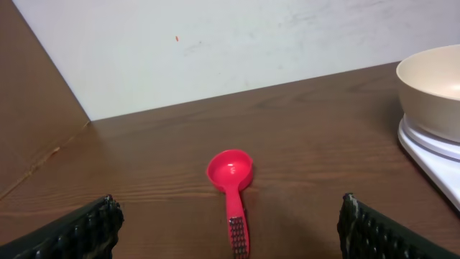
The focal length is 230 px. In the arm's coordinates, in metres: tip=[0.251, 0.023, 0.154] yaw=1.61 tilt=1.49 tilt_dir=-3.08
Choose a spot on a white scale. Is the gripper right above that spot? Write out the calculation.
White scale: at (433, 151)
Going straight down, the gripper lands: below the picture
Offset right in the picture ≈ 0.207 m
Offset up in the picture ≈ 0.154 m
Picture right, in the arm's axes = (cos(yaw), sin(yaw)) = (cos(1.61), sin(1.61)) = (-0.039, 0.999)
Picture up, in the arm's axes = (-sin(yaw), cos(yaw)) = (-0.999, -0.039)
Move = offset right × picture right + offset up × picture up = 0.207 × (-0.039, 0.999) + 0.154 × (-0.999, -0.039) = (-0.162, 0.201) m
Goal = tip + move = (0.251, 0.023) + (-0.162, 0.201) = (0.089, 0.224) m
Length of the move = √((-0.162)² + 0.201²) = 0.258 m
Lined up (within 0.02 m)? 0.258 ≥ 0.02, so no
